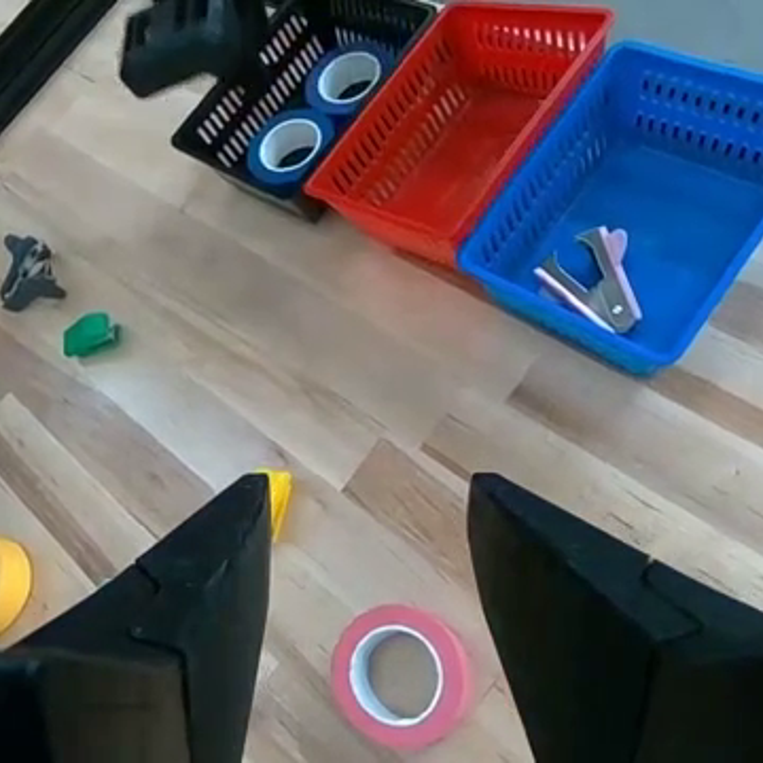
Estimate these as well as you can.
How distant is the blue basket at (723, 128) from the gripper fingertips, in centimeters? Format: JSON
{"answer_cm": 34}
